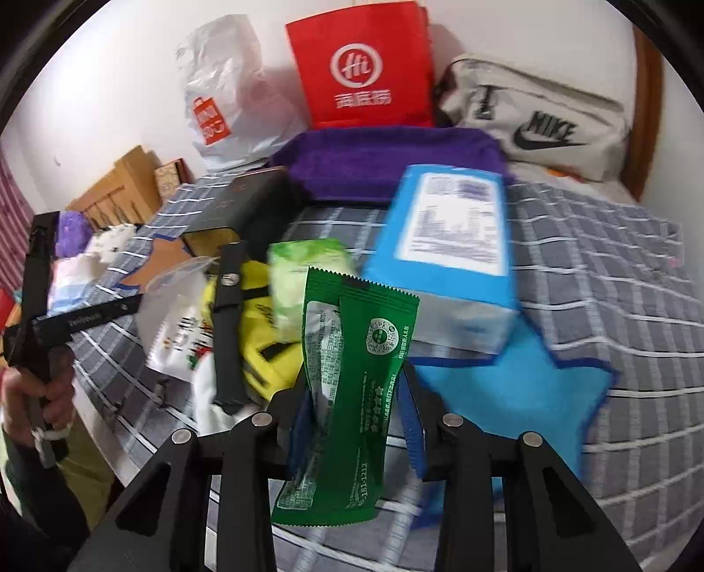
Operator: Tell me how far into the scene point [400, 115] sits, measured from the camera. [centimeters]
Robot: Looks like 37.8 centimeters.
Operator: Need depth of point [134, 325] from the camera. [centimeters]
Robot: Roughly 23.8 centimeters.
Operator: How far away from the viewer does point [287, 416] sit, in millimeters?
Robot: Its depth is about 76 millimeters.
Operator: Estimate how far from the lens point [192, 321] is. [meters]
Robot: Somewhere near 0.176 meters.
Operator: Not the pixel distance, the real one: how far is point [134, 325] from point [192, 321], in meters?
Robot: Around 0.152 meters.
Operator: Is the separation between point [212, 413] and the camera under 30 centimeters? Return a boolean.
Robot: true
